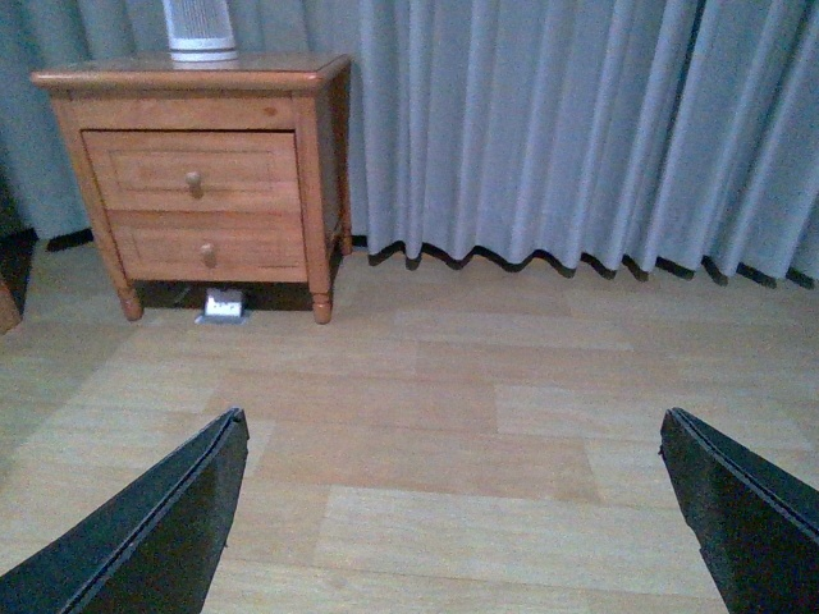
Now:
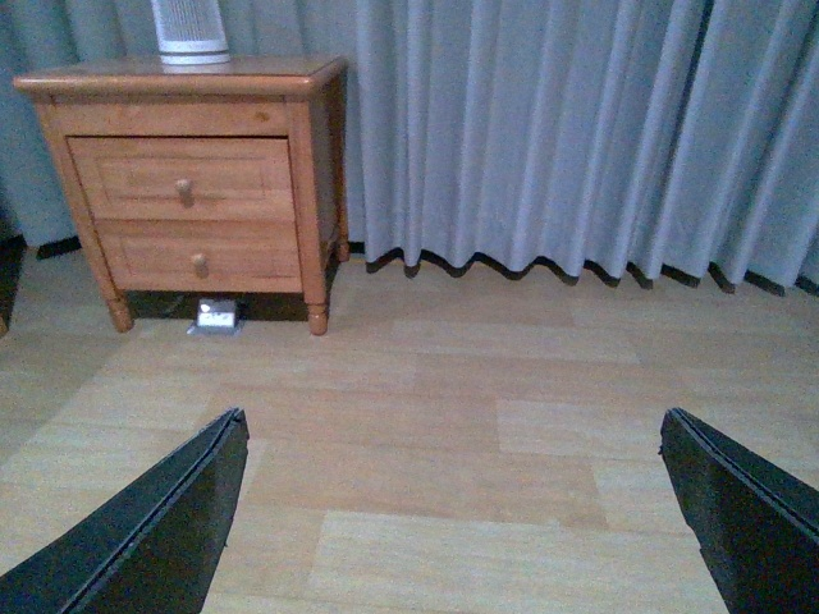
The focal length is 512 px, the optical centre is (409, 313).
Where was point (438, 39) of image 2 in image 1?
[438, 37]
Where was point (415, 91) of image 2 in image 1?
[415, 90]
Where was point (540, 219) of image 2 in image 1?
[540, 218]
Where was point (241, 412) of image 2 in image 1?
on the gripper
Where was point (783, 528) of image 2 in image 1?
on the gripper
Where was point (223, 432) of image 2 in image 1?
on the gripper
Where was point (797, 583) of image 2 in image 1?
on the gripper
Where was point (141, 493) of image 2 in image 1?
on the gripper
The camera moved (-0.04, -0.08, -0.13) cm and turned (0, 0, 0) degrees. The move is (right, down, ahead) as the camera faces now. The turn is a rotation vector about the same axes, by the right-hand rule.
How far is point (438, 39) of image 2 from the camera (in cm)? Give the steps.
In image 1: (438, 37)
Lens distortion: small
With the camera's turn undone = (438, 37) rotated by (0, 0, 0) degrees = (438, 37)
Disparity in y = 37 - 39 = -2 px, too small to triangulate
Depth by eye ~ 102.8 cm
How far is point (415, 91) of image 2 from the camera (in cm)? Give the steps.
In image 1: (415, 90)
Lens distortion: small
With the camera's turn undone = (415, 90) rotated by (0, 0, 0) degrees = (415, 90)
Disparity in y = 90 - 91 = -1 px, too small to triangulate
Depth by eye ~ 105.9 cm
